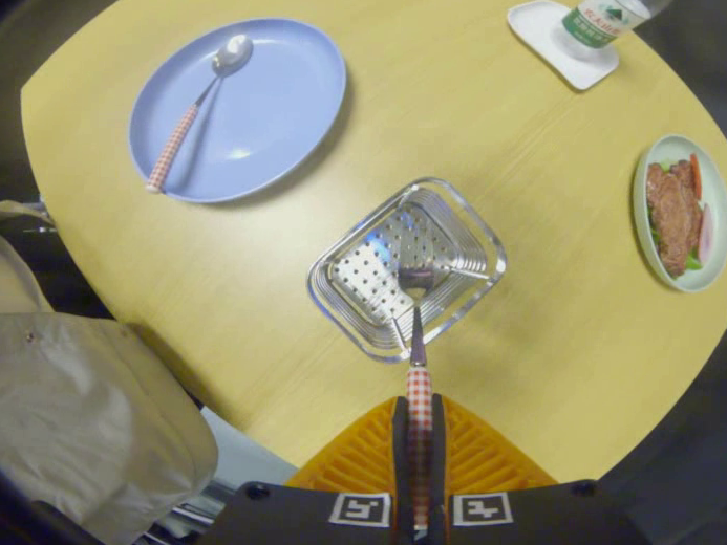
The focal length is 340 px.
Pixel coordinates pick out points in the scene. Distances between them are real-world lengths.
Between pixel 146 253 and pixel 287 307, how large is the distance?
16.0cm

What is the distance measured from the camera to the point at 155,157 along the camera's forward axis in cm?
26.7

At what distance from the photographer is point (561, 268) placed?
277 millimetres

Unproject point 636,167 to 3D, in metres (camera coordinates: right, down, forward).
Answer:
(0.287, -0.133, 0.267)

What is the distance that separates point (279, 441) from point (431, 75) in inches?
16.78

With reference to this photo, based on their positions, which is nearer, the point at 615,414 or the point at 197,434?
the point at 197,434

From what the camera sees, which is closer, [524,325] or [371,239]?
[371,239]

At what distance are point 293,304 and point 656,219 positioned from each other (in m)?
0.355

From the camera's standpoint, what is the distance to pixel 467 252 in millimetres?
234

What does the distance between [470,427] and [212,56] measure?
1.301 ft

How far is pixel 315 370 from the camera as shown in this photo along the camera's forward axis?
0.286 meters

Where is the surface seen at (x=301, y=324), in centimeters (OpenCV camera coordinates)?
(-5.3, 5.0, 28.4)

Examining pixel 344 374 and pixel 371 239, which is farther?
pixel 344 374

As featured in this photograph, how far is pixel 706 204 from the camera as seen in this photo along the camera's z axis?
0.758 ft

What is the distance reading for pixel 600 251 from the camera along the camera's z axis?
0.275m

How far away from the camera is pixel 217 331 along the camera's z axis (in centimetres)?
28.7

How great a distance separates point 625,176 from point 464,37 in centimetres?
24.2

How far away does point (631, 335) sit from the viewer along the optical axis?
27.9 centimetres

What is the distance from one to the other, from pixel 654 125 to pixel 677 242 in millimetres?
178

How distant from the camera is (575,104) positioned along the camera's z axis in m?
0.265

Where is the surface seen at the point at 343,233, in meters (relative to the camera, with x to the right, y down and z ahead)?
(-0.017, -0.036, 0.278)
